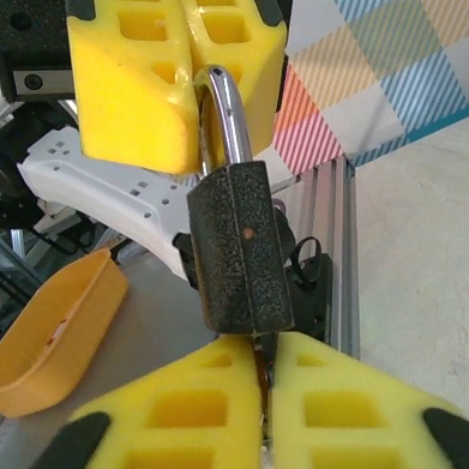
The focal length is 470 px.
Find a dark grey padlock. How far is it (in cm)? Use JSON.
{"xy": [234, 234], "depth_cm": 7.8}
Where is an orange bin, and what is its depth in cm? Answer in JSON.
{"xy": [31, 385], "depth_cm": 55.1}
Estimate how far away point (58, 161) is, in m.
0.429
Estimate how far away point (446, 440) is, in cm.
5.7
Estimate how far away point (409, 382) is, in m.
0.336
